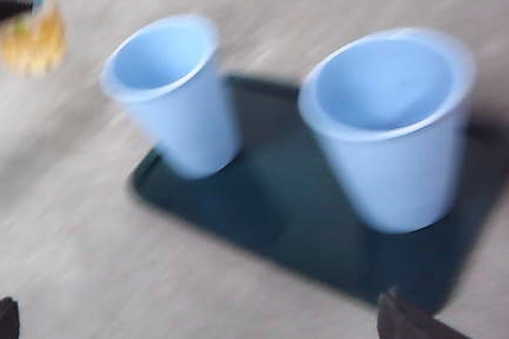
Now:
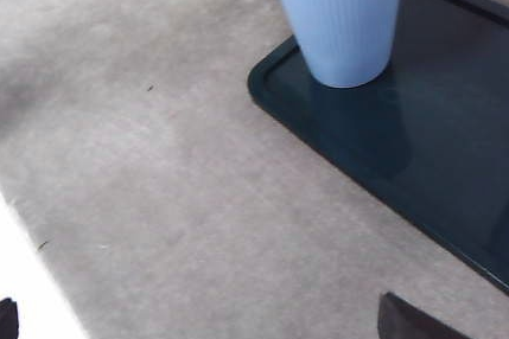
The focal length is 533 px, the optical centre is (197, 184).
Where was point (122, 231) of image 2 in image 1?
out of view
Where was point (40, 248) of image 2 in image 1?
out of view
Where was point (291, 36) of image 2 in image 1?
[157, 143]
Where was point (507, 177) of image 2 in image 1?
[343, 216]
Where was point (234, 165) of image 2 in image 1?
[131, 261]
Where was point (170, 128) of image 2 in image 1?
[69, 244]
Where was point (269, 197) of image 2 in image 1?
[167, 281]
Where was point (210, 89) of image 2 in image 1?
[98, 201]
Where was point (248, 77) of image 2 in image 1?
[126, 186]
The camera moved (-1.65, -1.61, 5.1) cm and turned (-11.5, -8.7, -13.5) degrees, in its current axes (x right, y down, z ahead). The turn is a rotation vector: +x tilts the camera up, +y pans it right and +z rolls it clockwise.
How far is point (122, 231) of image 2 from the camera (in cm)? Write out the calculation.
Match in image 1: out of view, so can't triangulate
Estimated depth: about 37.3 cm
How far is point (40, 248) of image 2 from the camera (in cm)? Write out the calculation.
Match in image 1: out of view, so can't triangulate
Estimated depth: about 38.9 cm
